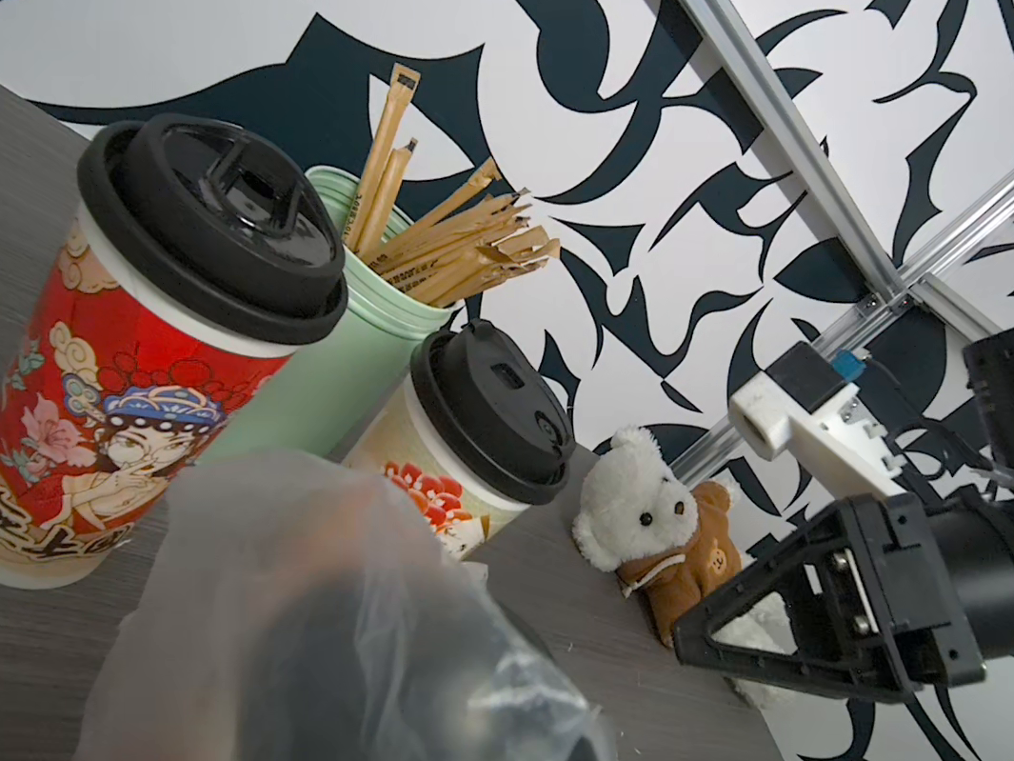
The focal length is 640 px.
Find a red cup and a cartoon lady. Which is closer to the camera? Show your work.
Red cup: pixel (194, 282), depth ≈ 18.5 cm
Cartoon lady: pixel (163, 425), depth ≈ 22.0 cm
Depths: 18.5 < 22.0
Closer to the camera: red cup
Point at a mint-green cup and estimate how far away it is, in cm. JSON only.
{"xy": [341, 373], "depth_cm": 34.4}
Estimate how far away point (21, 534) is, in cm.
24.2
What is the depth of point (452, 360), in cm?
25.7
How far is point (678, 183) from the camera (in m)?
0.686
